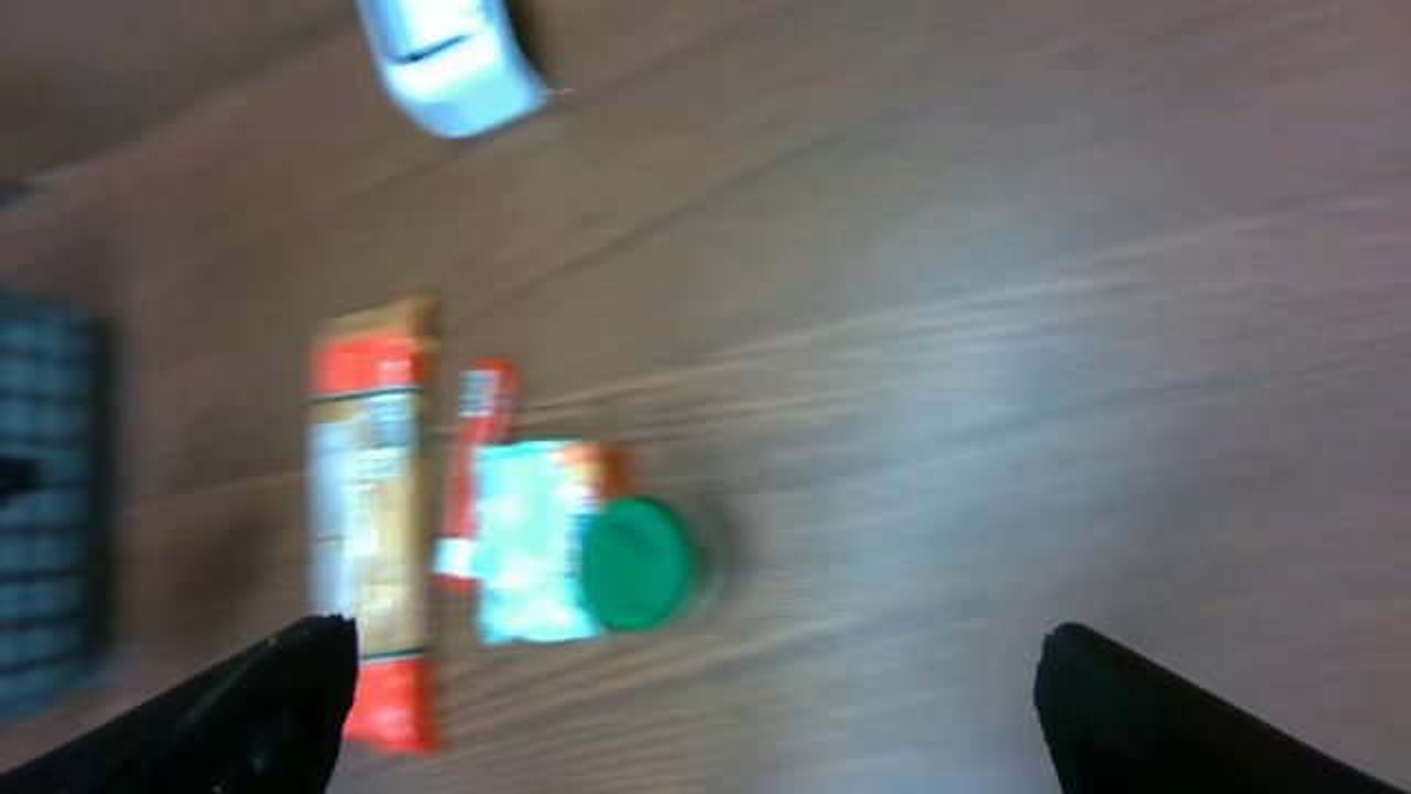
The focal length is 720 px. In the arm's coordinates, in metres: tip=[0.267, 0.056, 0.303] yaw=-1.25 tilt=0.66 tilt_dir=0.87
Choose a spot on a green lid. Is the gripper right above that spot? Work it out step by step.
Green lid: at (640, 572)
Going straight down, the gripper lands at: (922, 529)
Offset right in the picture ≈ -0.123 m
Offset up in the picture ≈ -0.019 m
Picture right, in the arm's axes = (cos(yaw), sin(yaw)) = (cos(-1.25), sin(-1.25)) = (0.315, -0.949)
Picture up, in the arm's axes = (-sin(yaw), cos(yaw)) = (0.949, 0.315)
Move = offset right × picture right + offset up × picture up = -0.123 × (0.315, -0.949) + (-0.019) × (0.949, 0.315) = (-0.057, 0.111) m
New position = tip + move = (0.267, 0.056) + (-0.057, 0.111) = (0.210, 0.167) m
Distance to move = √((-0.057)² + 0.111²) = 0.125 m
Lined up (within 0.02 m)? 0.125 ≥ 0.02, so no
